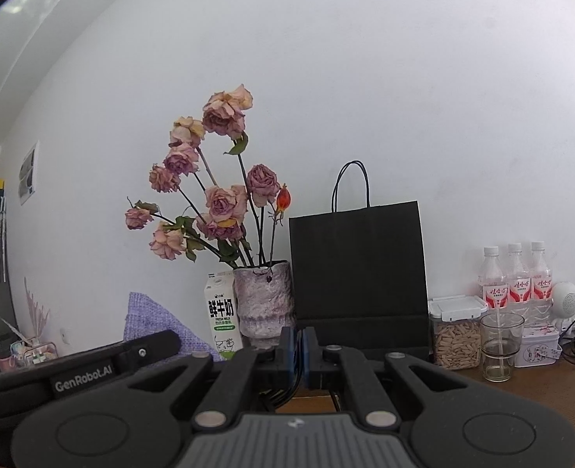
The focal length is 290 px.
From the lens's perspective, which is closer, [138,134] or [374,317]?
[374,317]

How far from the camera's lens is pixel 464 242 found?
0.533m

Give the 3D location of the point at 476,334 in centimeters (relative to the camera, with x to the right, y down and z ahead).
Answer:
(34.8, 17.7, 42.9)

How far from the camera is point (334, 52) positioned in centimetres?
63.0

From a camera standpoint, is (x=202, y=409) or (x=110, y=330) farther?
(x=110, y=330)

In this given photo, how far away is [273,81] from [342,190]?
1.155 feet

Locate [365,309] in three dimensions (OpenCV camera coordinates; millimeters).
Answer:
(142, 136, 504)

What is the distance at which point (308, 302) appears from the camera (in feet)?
1.785

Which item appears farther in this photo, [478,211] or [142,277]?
[142,277]

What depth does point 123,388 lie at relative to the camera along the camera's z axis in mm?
59

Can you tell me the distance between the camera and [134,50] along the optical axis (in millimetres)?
914

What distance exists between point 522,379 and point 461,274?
0.263m

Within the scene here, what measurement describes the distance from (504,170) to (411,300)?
0.368m

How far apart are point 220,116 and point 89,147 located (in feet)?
3.270

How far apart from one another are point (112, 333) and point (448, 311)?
3.707ft

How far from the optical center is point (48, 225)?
3.806 ft

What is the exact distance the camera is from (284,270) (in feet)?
1.934

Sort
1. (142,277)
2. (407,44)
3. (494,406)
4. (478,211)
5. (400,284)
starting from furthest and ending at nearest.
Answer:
(142,277), (407,44), (478,211), (400,284), (494,406)

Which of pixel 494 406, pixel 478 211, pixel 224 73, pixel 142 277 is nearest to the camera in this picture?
pixel 494 406

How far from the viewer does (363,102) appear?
0.609m

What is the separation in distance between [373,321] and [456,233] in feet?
0.857

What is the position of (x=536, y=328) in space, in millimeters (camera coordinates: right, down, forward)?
(481, 167, 383)

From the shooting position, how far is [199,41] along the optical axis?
0.785m
